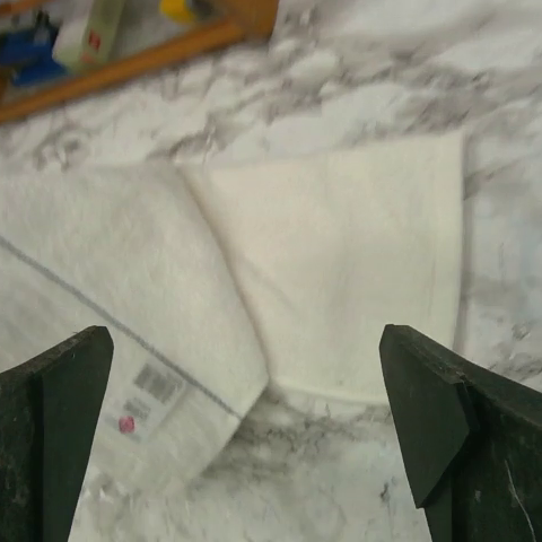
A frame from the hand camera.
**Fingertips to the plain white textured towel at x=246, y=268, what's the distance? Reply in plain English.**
The straight-line distance between the gripper tips and the plain white textured towel at x=246, y=268 is 193 mm.

